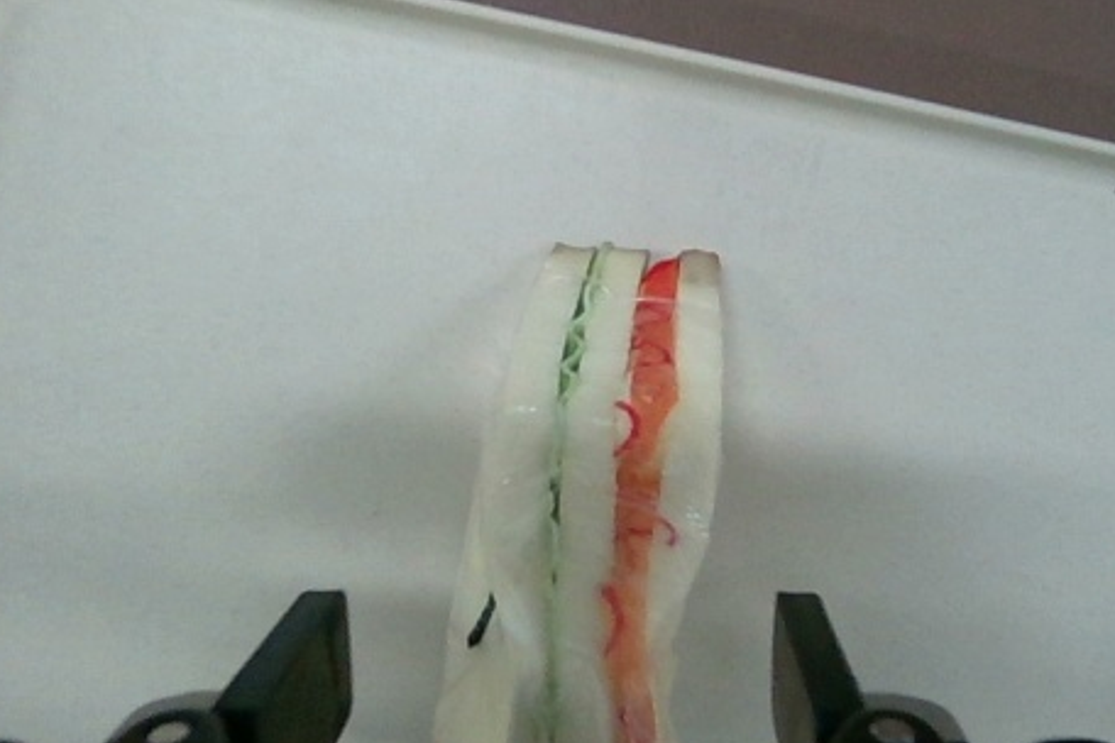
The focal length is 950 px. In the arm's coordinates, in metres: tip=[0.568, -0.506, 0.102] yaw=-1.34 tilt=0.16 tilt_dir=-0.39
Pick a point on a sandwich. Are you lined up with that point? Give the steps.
Sandwich: at (595, 553)
Spot straight below the gripper: (563, 569)
Gap right in the image ≈ 0.007 m
Gap up in the image ≈ 0.003 m
Image right, in the arm's axes = (cos(yaw), sin(yaw)) = (cos(-1.34), sin(-1.34)) = (0.229, -0.973)
Image up, in the arm's axes = (-sin(yaw), cos(yaw)) = (0.973, 0.229)
Move = gap right · image right + gap up · image up = 0.007 · (0.229, -0.973) + 0.003 · (0.973, 0.229) = (0.005, -0.006) m
New position = tip + move = (0.568, -0.506) + (0.005, -0.006) = (0.573, -0.512) m
Length of the move = √(0.005² + (-0.006)²) = 0.008 m
Lined up (within 0.02 m)? 0.008 < 0.02, so yes
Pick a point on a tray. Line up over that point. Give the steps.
Tray: at (145, 260)
Spot straight below the gripper: (563, 569)
Gap right in the image ≈ -0.107 m
Gap up in the image ≈ 0.066 m
Image right, in the arm's axes = (cos(yaw), sin(yaw)) = (cos(-1.34), sin(-1.34)) = (0.229, -0.973)
Image up, in the arm's axes = (-sin(yaw), cos(yaw)) = (0.973, 0.229)
Move = gap right · image right + gap up · image up = -0.107 · (0.229, -0.973) + 0.066 · (0.973, 0.229) = (0.040, 0.119) m
New position = tip + move = (0.568, -0.506) + (0.040, 0.119) = (0.608, -0.387) m
Length of the move = √(0.040² + 0.119²) = 0.126 m
Already lined up (within 0.02 m)? 0.126 ≥ 0.02, so no
